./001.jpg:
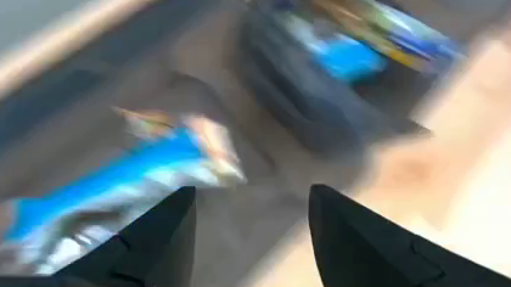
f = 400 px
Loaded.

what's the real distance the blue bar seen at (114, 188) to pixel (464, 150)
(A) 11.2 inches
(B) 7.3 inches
(A)

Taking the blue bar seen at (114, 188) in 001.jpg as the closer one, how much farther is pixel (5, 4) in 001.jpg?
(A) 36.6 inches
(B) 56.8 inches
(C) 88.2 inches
(A)

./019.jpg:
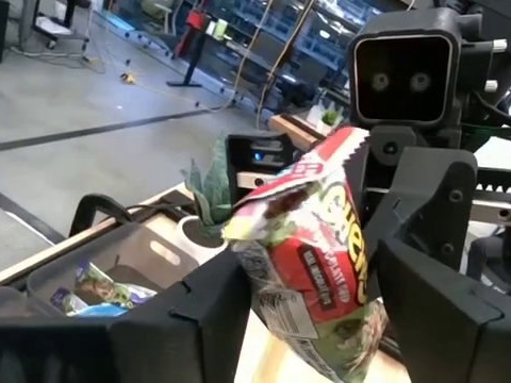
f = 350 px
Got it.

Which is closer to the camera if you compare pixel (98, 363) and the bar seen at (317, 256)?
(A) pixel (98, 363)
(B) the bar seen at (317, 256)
(A)

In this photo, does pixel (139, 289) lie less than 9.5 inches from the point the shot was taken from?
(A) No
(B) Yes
(A)

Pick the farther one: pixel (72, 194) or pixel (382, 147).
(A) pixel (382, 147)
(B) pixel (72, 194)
(B)

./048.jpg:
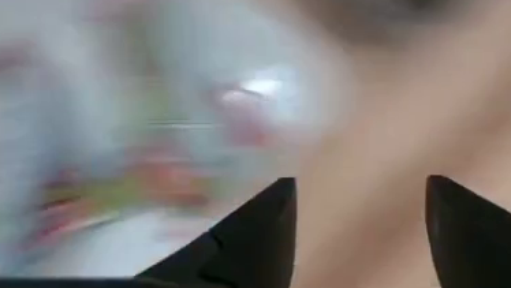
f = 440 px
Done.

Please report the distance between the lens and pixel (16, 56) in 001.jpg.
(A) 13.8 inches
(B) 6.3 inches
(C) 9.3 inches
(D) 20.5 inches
(C)

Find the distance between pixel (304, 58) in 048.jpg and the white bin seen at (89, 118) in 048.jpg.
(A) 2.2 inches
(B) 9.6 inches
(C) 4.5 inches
(C)

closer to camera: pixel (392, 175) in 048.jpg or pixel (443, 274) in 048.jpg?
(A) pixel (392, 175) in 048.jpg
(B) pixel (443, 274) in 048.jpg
(B)

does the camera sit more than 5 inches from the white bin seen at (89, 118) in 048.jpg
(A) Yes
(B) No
(A)

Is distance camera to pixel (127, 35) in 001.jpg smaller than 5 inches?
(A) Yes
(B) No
(B)

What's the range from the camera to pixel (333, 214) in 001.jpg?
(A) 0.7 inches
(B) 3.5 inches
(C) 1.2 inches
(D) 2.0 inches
(B)

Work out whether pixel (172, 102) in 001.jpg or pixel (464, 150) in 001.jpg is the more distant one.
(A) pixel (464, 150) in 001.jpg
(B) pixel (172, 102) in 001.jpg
(A)

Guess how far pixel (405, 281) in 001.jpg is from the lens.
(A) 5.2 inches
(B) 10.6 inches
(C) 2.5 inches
(C)

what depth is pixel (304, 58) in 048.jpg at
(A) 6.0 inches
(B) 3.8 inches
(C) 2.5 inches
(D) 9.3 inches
(D)

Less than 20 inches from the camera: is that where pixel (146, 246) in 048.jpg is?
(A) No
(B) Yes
(B)

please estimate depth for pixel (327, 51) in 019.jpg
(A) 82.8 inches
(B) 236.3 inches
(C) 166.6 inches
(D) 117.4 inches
(C)

